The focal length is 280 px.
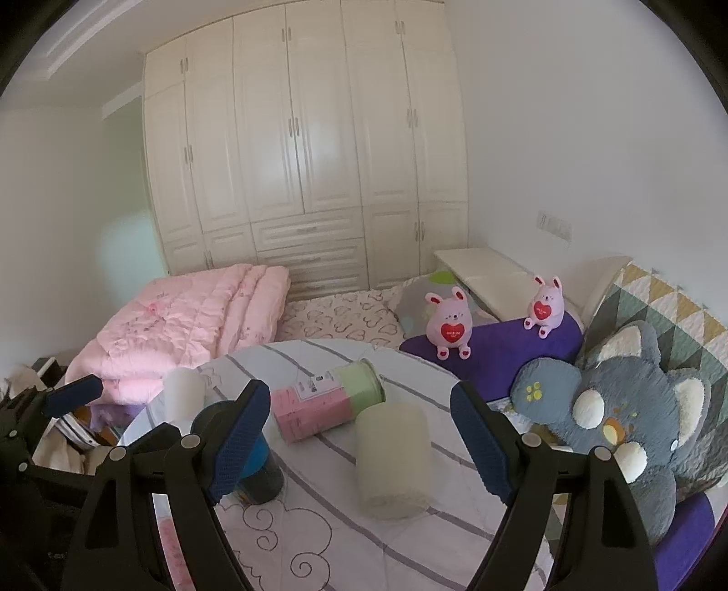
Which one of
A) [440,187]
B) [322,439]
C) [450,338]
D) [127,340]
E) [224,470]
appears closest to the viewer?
[224,470]

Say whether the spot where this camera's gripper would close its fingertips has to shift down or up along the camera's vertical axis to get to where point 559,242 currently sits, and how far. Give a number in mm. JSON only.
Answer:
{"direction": "up", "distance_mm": 344}

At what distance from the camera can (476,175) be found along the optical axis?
1608 mm

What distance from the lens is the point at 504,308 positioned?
0.998 m

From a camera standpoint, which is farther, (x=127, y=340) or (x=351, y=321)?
(x=351, y=321)

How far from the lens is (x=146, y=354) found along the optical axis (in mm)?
752

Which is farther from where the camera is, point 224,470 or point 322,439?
point 322,439

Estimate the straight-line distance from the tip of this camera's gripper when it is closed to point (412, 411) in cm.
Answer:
15.2

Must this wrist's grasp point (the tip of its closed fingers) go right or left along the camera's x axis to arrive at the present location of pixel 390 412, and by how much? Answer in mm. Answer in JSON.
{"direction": "right", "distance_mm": 29}

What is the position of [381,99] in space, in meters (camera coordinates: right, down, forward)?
(0.147, -1.403, 1.459)

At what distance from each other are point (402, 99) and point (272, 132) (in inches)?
35.06

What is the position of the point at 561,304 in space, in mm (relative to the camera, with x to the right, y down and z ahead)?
(557, -20, 625)

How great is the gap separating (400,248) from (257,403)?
1967 millimetres

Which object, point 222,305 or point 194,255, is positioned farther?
point 194,255

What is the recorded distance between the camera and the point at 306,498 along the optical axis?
0.795ft

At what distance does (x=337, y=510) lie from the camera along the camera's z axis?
228 mm

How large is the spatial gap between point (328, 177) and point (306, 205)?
236 mm

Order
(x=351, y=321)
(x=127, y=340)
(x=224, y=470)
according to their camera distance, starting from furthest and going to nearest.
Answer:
(x=351, y=321) → (x=127, y=340) → (x=224, y=470)

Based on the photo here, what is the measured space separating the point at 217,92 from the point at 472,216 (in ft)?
6.673

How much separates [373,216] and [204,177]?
1.251 metres

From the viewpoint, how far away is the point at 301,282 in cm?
203.1

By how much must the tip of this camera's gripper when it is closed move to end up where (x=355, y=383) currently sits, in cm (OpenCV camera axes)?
(-0.5, 4.5, 18.8)

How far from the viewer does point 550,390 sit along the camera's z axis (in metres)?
0.559

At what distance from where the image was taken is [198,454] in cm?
6.4

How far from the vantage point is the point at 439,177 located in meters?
1.744

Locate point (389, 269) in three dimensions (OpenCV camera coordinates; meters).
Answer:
(0.224, -0.310, 2.046)

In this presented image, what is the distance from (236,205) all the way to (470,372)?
179.8 centimetres
